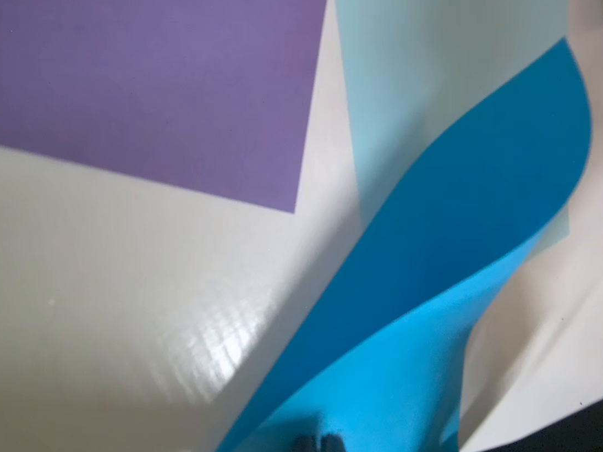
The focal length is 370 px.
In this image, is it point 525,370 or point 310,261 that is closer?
point 310,261

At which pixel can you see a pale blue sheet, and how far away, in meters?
(450, 4), 0.119 meters

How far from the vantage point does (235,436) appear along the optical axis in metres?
0.085

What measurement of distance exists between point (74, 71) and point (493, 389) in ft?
0.591

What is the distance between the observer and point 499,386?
16.1cm

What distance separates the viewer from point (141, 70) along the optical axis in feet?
0.227

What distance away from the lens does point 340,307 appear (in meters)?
0.097

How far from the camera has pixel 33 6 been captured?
0.198 feet

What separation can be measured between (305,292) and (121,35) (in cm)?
6.3

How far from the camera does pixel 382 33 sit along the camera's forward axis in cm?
10.3

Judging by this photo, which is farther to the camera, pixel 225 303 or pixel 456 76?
pixel 456 76

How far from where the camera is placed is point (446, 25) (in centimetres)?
11.8

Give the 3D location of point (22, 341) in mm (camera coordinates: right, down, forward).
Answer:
(-46, 18, 62)

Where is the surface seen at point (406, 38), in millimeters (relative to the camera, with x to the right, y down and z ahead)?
(31, -51, 108)

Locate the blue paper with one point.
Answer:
[450, 205]

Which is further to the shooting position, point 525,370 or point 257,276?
point 525,370

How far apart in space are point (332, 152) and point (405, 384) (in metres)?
0.072

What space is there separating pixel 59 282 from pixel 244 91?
0.049 metres

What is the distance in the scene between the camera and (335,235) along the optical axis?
99mm
